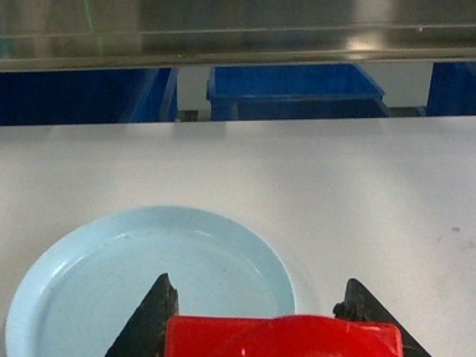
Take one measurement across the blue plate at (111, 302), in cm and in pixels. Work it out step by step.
True size: about 18.4 cm
Endpoints: (6, 350), (259, 237)
Size in the image = sqrt((259 - 6)^2 + (350 - 237)^2) = 277 px
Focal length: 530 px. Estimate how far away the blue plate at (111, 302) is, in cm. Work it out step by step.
Distance = focal length * true size / size in the image = 530 * 18.4 / 277 = 35.2 cm
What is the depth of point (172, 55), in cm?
47.8
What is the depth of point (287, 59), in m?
0.49
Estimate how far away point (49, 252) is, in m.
0.37
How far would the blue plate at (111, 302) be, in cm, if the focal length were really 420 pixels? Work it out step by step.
Distance = focal length * true size / size in the image = 420 * 18.4 / 277 = 27.9 cm
